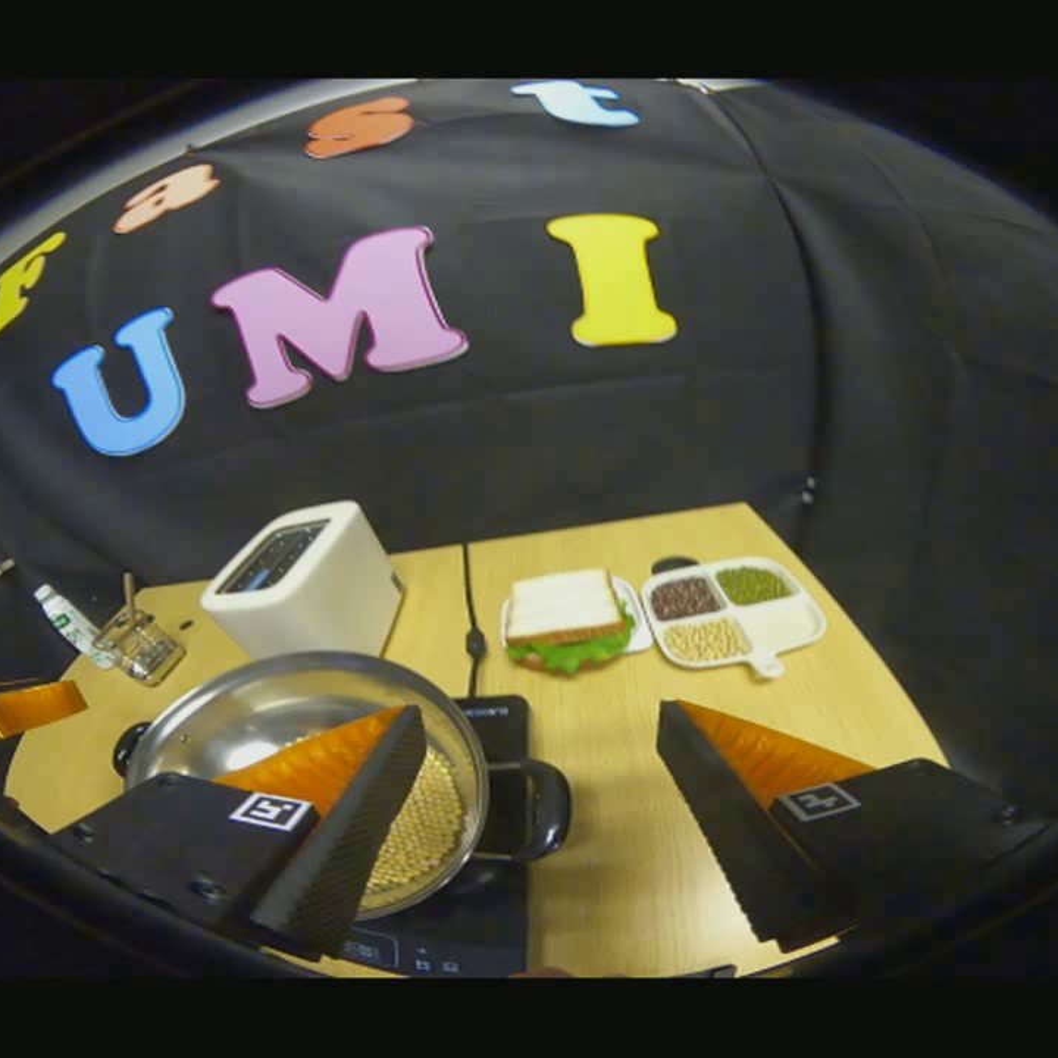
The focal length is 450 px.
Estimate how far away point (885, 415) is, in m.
0.472
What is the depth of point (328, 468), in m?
0.622
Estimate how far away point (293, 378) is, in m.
0.521
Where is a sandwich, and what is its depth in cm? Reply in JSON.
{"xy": [567, 619], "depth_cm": 36.9}
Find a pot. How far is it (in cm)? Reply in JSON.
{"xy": [293, 695], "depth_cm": 29.1}
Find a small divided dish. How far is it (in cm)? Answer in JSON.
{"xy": [691, 604], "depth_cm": 40.6}
